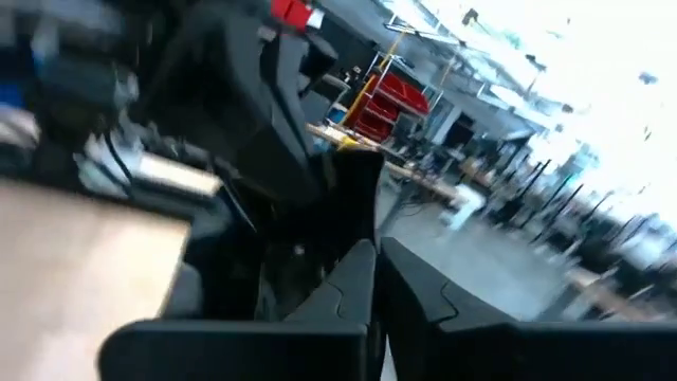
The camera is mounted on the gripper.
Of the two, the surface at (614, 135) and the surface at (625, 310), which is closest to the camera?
The surface at (625, 310) is closest.
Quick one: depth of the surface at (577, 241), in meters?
Somewhere near 4.52 meters.
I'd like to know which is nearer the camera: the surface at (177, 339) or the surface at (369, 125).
Should be the surface at (177, 339).
